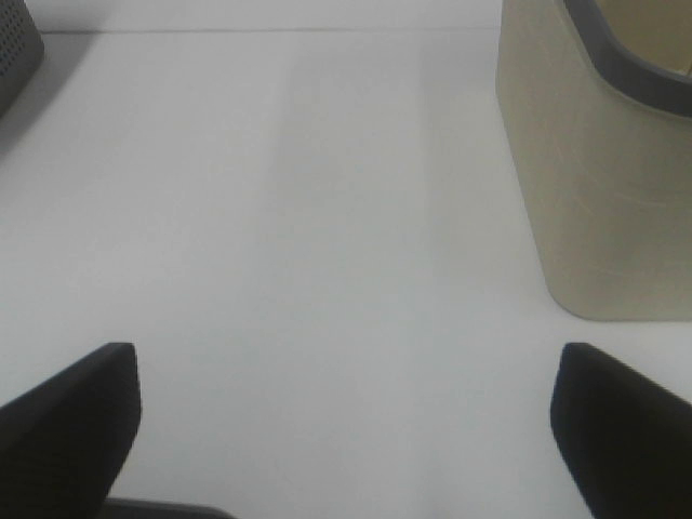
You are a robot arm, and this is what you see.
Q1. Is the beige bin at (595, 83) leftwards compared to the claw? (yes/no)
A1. No

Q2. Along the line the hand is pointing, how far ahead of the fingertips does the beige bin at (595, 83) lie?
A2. 19.6 centimetres

